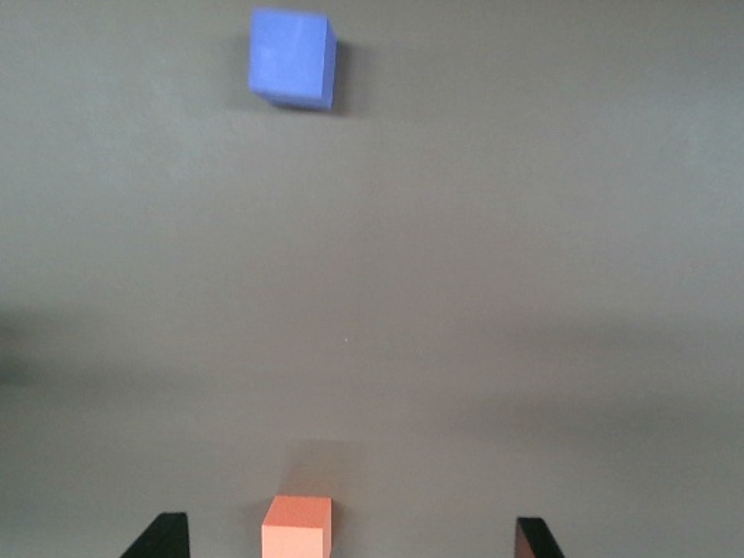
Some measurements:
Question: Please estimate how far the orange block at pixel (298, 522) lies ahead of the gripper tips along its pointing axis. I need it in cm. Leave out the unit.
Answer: 36.5

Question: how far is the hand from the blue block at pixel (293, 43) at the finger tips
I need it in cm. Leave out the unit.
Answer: 39.9

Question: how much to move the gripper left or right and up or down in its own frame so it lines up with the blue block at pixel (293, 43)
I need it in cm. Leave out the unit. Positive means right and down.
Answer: (-6.6, -24.9)

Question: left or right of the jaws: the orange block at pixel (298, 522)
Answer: left

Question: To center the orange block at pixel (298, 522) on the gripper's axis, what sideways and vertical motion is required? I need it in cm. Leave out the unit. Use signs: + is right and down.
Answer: (-7.9, 17.9)

